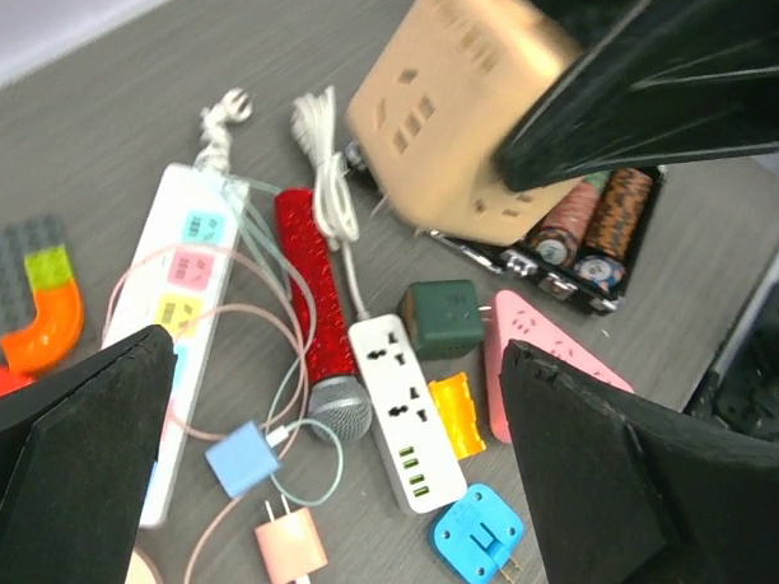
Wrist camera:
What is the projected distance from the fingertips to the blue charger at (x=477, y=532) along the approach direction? 4.1 centimetres
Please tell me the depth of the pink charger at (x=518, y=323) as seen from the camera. 49.0 centimetres
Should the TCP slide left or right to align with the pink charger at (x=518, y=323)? right
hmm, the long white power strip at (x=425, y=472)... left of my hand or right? right
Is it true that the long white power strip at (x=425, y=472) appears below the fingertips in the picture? yes
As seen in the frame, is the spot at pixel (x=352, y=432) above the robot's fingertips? no
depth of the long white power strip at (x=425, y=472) 42.5 centimetres
